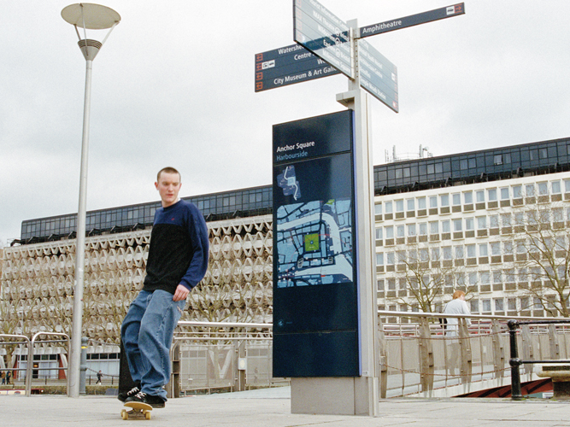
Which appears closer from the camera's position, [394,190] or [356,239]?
[356,239]

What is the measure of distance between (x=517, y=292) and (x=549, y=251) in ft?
81.2

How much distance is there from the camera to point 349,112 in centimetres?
763

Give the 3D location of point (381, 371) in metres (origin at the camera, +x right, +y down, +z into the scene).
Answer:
(1.44, 2.36, 11.47)

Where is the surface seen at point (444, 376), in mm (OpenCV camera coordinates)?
(2704, 2755, 13062)

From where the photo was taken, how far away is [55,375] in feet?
79.1

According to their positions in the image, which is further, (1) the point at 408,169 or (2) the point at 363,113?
(1) the point at 408,169

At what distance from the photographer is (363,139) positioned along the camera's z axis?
7.58m

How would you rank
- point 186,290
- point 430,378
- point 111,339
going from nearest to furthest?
point 186,290, point 430,378, point 111,339

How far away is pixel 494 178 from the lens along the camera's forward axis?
73.0 meters

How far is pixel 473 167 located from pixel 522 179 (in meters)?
6.35

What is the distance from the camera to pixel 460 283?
5811 cm

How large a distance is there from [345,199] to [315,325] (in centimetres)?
125

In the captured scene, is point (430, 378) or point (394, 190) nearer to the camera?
point (430, 378)

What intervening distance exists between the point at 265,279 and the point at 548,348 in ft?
176

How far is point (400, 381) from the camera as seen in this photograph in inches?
470

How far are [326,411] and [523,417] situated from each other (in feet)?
5.81

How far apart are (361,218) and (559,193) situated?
64115mm

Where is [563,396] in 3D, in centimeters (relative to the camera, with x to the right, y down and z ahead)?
(449, 295, 1244)

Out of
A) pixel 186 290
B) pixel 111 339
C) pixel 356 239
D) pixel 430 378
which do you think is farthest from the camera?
pixel 111 339

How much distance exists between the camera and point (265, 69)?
8561mm

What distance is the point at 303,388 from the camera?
7459mm

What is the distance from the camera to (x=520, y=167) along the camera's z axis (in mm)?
71433
